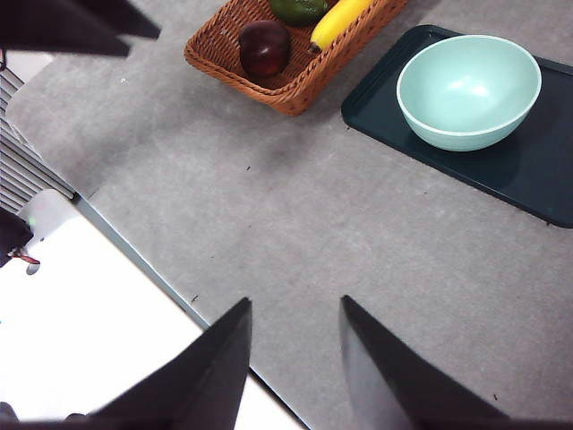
**Which way should the gripper move sideways to back away from the yellow banana at (335, 13), left or right, from the camera's view?**
Left.

**A stop to keep the yellow banana at (335, 13) from being dragged toward the gripper should go on which side of the yellow banana at (335, 13), left or right, in the camera's view?**
Left.

